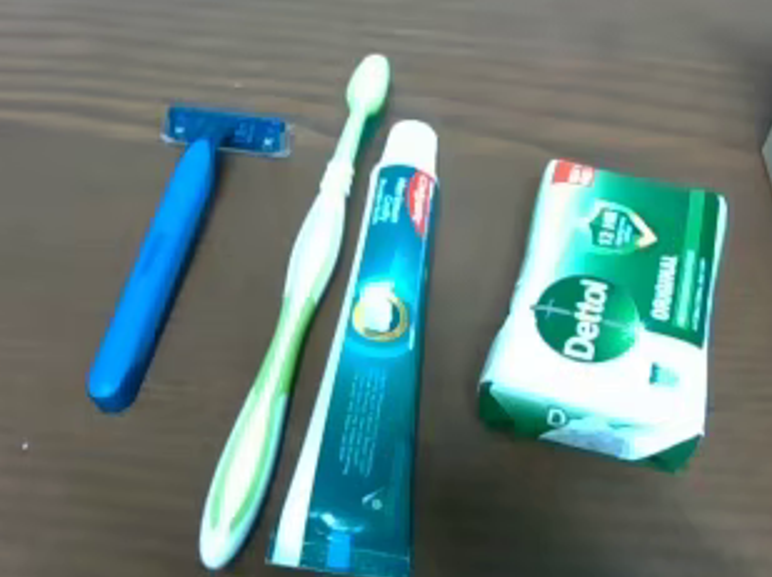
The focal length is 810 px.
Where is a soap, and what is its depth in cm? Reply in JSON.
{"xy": [593, 375], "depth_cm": 20.3}
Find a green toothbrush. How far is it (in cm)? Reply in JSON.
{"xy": [243, 470], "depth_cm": 20.4}
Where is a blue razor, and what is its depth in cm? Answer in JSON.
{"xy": [211, 131], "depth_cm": 27.4}
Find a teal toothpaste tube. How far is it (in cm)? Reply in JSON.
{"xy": [343, 533], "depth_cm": 19.7}
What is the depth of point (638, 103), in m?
0.308
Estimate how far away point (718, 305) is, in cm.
25.5
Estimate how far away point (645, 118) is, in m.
0.303
